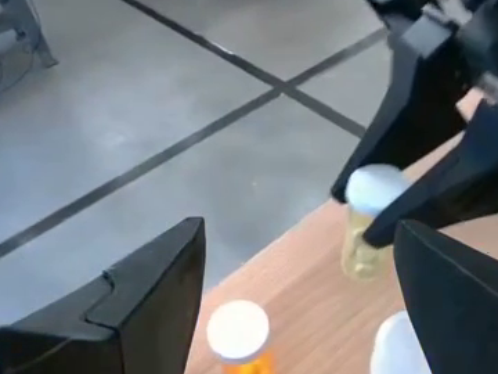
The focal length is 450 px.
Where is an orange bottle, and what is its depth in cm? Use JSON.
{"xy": [240, 319], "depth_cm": 19.2}
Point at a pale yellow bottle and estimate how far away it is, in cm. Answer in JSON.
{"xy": [378, 184], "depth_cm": 19.6}
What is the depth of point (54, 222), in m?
1.715
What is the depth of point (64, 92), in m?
2.436
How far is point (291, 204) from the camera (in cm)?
162.2
